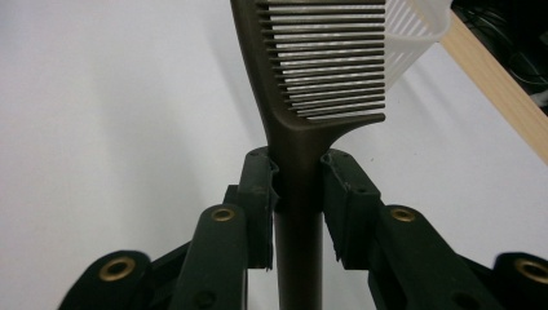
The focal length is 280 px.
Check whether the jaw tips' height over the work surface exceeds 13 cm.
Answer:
no
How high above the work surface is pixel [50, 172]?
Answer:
0.0 cm
